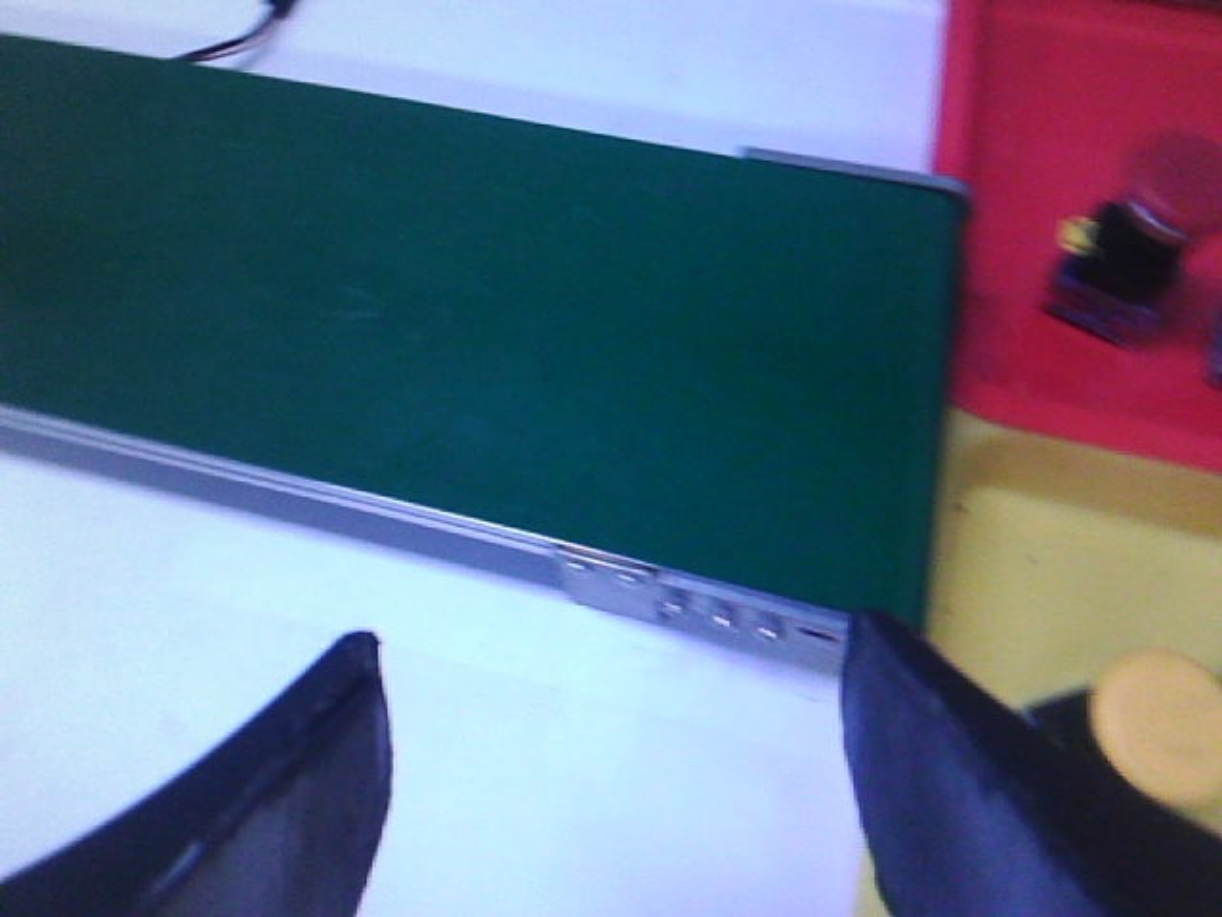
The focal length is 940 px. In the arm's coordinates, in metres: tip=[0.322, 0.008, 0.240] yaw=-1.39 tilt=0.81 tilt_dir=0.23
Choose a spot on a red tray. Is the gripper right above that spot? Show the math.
Red tray: at (1062, 85)
Going straight down, the gripper lands at: (662, 819)
Gap right in the image: about 0.187 m
Gap up in the image: about 0.294 m
Image right, in the arm's axes = (cos(yaw), sin(yaw)) = (cos(-1.39), sin(-1.39)) = (0.180, -0.984)
Image up, in the arm's axes = (-sin(yaw), cos(yaw)) = (0.984, 0.180)
Move = gap right * image right + gap up * image up = 0.187 * (0.180, -0.984) + 0.294 * (0.984, 0.180) = (0.323, -0.131) m
Goal = tip + move = (0.322, 0.008) + (0.323, -0.131) = (0.645, -0.123) m
Length of the move = sqrt(0.323^2 + (-0.131)^2) = 0.349 m
Lined up (within 0.02 m)? 0.349 >= 0.02, so no
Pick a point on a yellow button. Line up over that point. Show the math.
Yellow button: at (1156, 702)
Going straight down, the gripper lands at: (662, 819)
Gap right in the image: about 0.132 m
Gap up in the image: about 0.022 m
Image right, in the arm's axes = (cos(yaw), sin(yaw)) = (cos(-1.39), sin(-1.39)) = (0.180, -0.984)
Image up, in the arm's axes = (-sin(yaw), cos(yaw)) = (0.984, 0.180)
Move = gap right * image right + gap up * image up = 0.132 * (0.180, -0.984) + 0.022 * (0.984, 0.180) = (0.045, -0.126) m
Goal = tip + move = (0.322, 0.008) + (0.045, -0.126) = (0.367, -0.118) m
Length of the move = sqrt(0.045^2 + (-0.126)^2) = 0.134 m
Lined up before moving (within 0.02 m)? 0.134 >= 0.02, so no
